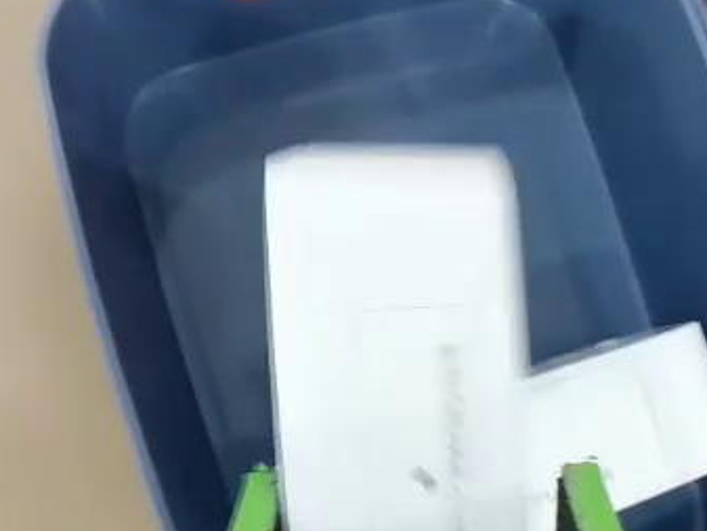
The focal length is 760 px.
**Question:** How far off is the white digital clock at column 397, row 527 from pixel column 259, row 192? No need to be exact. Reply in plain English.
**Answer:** roughly 18 cm

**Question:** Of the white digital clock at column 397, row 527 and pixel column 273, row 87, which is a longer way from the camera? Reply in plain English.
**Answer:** Probably pixel column 273, row 87.

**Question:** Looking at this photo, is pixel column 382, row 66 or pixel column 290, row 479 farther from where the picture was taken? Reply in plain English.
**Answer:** Looks like pixel column 382, row 66.

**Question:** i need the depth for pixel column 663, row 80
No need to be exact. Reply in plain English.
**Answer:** I'd say 24 cm.

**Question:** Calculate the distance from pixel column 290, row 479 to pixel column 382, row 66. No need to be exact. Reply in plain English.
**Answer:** 21 cm or so.

